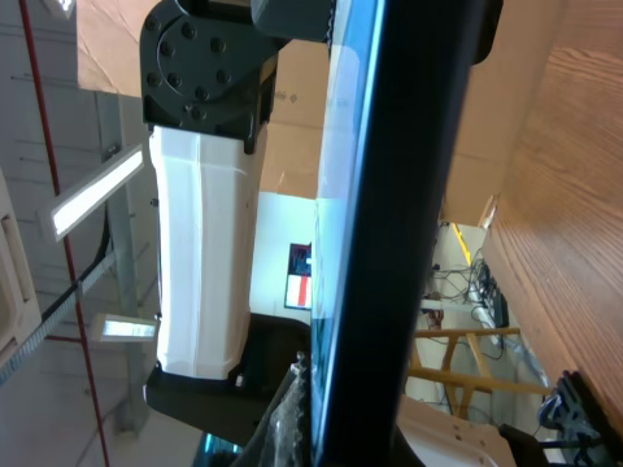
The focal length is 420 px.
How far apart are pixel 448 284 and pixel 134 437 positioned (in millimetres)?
3856

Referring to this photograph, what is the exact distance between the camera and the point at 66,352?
155.50 inches

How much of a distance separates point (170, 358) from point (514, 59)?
74.6 cm

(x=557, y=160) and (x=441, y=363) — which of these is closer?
(x=557, y=160)

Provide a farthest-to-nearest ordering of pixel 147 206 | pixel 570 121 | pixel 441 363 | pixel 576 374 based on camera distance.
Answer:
pixel 147 206
pixel 441 363
pixel 570 121
pixel 576 374

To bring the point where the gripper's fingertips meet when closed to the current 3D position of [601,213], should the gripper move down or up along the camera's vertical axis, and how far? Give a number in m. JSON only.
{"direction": "up", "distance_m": 0.060}

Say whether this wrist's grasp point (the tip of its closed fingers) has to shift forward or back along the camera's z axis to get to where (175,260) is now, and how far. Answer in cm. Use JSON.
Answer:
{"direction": "forward", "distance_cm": 17.8}

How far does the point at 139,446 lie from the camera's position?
4.748 m

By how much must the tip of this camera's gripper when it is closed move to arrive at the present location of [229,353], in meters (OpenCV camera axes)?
(-0.065, 0.052, 0.213)

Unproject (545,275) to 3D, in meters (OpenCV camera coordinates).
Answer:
(0.366, 0.066, 0.632)

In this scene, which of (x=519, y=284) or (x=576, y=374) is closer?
(x=576, y=374)

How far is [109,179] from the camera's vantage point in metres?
3.239

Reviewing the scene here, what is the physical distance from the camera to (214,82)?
0.204 metres

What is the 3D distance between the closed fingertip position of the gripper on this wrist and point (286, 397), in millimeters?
22

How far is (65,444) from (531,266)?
489.9 centimetres

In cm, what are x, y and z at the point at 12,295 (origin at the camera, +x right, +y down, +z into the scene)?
(-161.6, 33.5, 239.2)

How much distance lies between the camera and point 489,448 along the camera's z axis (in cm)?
36.5

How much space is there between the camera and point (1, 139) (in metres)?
3.470

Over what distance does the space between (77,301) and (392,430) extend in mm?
4041

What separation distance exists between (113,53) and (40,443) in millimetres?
4381

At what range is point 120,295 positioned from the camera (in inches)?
159.73

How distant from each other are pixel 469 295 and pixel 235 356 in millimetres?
3098

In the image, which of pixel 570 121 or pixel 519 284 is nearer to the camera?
pixel 570 121

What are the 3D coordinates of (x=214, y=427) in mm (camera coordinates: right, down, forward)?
(-71, 143, 317)

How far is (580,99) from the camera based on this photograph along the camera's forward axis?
0.598 m

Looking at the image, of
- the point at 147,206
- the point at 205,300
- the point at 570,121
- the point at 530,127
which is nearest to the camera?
the point at 205,300

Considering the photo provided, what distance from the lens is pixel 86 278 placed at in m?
3.625
